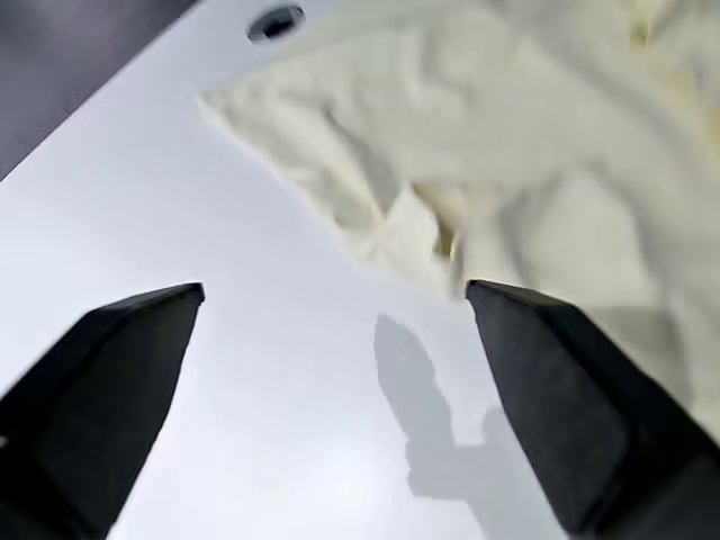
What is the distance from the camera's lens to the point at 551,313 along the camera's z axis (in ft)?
0.226

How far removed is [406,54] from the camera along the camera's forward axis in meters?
0.279

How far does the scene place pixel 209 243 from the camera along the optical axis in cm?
24.9

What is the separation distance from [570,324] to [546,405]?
0.016 meters

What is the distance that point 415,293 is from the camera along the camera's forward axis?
192 mm

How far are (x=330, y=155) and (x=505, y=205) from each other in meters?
0.131

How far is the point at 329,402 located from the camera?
18.1cm

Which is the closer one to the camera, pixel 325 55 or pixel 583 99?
pixel 583 99

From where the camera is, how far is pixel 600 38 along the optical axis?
0.227 metres

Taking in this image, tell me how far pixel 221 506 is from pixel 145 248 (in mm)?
195

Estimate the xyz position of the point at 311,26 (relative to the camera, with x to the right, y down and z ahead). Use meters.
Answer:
(-0.048, -0.256, 0.337)

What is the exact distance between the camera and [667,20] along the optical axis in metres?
0.216

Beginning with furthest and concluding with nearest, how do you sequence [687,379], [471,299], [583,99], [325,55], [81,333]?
1. [325,55]
2. [583,99]
3. [687,379]
4. [471,299]
5. [81,333]

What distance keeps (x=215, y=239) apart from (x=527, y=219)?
8.17 inches

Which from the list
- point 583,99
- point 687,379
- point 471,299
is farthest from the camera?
point 583,99

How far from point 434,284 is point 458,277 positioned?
0.044ft

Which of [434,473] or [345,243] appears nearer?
[434,473]

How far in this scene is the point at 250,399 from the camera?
0.191 meters

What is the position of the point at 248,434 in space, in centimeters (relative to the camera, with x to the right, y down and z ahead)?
(-6.0, 8.0, 18.3)

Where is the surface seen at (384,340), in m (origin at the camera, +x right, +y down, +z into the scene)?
(0.014, 0.030, 0.187)

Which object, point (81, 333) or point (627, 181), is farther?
point (627, 181)

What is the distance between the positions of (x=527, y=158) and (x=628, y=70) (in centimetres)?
8.8

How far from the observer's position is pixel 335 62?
30.1cm
